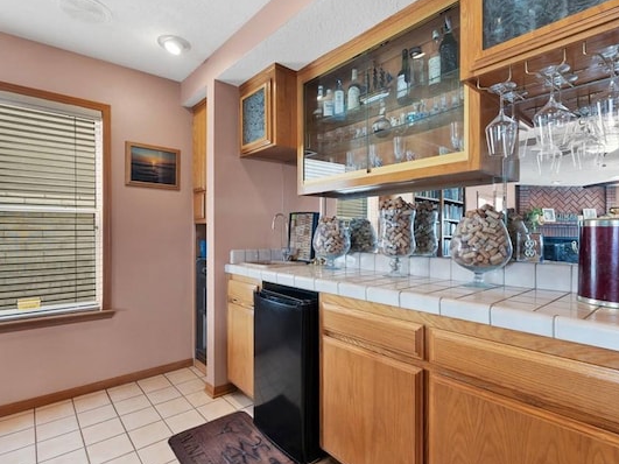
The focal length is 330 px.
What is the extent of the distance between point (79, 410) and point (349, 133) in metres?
2.62

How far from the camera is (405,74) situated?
6.10 feet

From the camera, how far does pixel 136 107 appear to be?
269 centimetres

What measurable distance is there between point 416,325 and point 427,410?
1.04ft

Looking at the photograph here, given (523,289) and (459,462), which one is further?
(523,289)

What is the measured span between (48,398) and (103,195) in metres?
1.49

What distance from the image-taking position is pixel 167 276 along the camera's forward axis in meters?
2.84

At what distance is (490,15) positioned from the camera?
1.18 m

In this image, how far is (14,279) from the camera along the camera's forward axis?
219cm

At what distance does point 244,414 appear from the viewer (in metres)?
2.20

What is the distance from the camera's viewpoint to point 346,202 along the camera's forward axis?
7.94 ft

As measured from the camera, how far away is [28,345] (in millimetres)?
2206

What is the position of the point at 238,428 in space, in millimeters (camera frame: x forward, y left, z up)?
(2038, 445, -1221)

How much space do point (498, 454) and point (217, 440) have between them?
1509 mm

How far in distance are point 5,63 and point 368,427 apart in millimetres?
3115

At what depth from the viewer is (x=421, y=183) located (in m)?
1.83

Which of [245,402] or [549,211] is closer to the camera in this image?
[549,211]

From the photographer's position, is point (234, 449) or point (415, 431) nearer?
point (415, 431)

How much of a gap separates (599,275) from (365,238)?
121cm

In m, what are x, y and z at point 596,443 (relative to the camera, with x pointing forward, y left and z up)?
(0.88, -0.74, -0.55)

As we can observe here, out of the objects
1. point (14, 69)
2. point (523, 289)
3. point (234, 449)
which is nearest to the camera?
point (523, 289)

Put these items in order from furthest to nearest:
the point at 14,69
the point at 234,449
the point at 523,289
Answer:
the point at 14,69, the point at 234,449, the point at 523,289

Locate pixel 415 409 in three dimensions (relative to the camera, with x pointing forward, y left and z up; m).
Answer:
(1.27, -0.40, -0.67)
